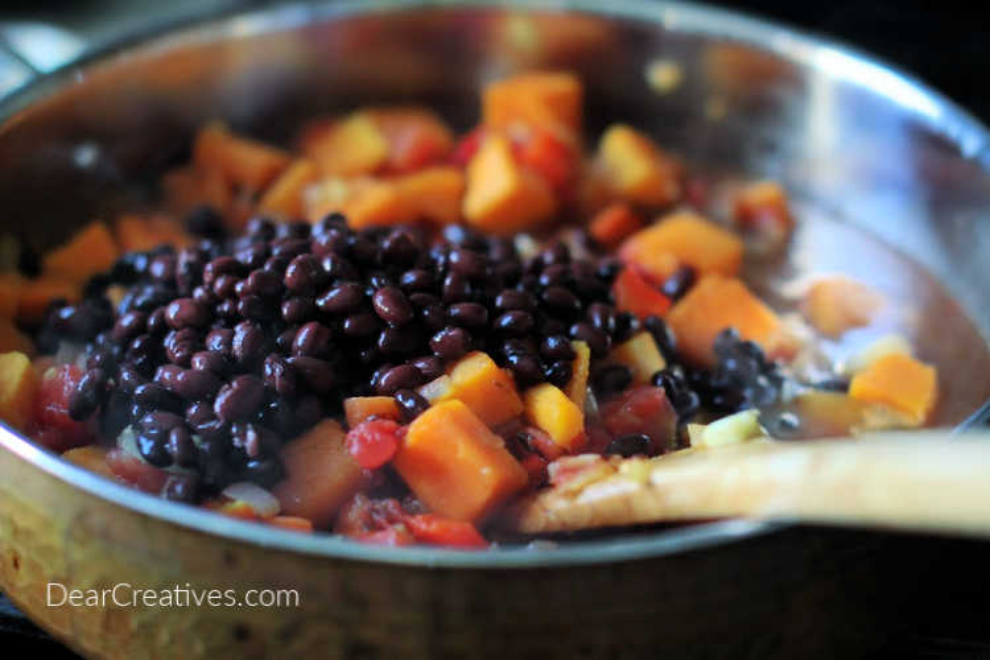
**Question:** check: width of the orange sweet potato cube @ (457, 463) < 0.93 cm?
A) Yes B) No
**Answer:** B

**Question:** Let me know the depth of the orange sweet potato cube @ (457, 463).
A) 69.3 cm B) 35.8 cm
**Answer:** B

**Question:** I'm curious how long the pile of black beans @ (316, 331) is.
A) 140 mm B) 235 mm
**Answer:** A

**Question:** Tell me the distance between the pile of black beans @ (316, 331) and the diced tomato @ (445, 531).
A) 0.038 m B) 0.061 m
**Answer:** B

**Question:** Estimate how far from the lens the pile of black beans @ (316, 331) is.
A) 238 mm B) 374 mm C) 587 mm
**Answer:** B

